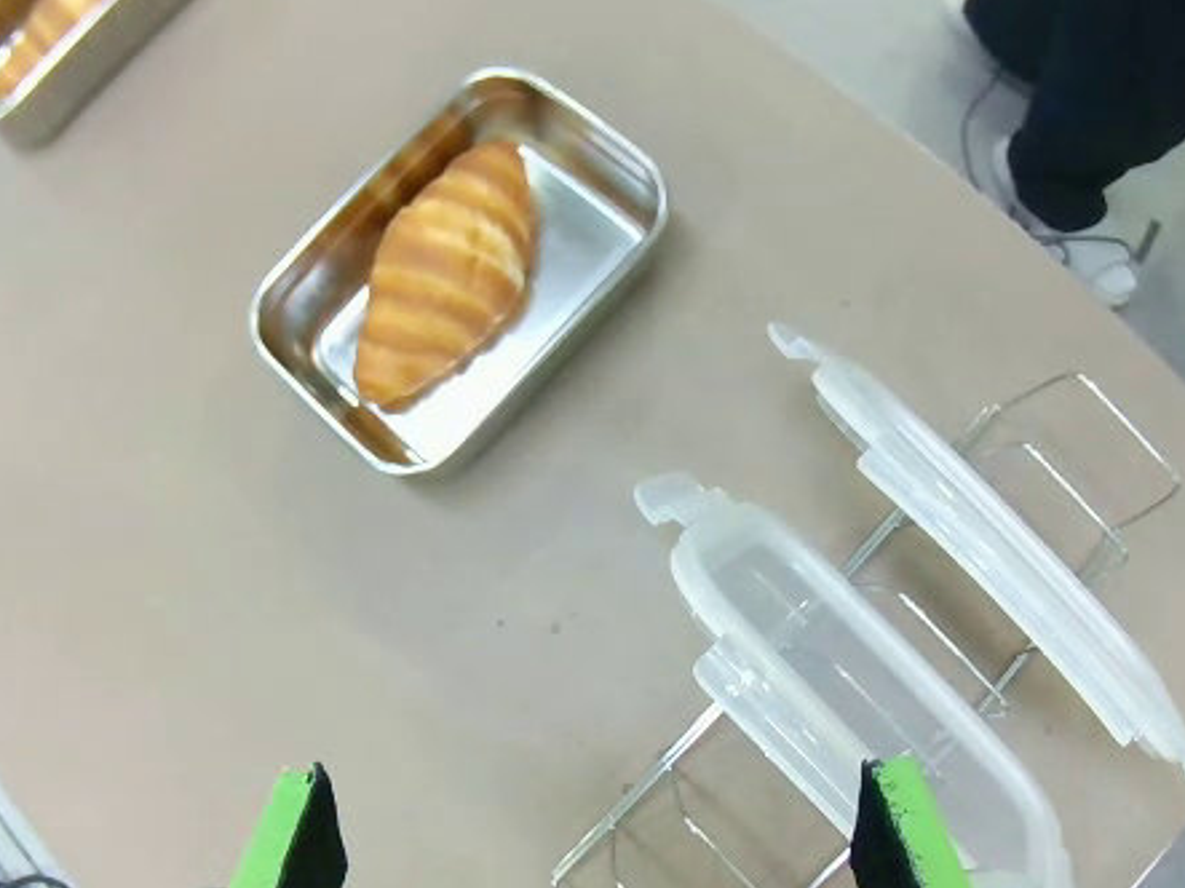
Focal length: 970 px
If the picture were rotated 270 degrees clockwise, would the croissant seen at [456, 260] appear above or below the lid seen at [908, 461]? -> below
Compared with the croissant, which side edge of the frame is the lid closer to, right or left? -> right
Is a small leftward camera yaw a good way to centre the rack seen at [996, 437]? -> no
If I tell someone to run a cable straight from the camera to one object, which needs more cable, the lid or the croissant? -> the croissant
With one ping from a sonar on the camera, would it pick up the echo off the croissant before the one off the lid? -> no
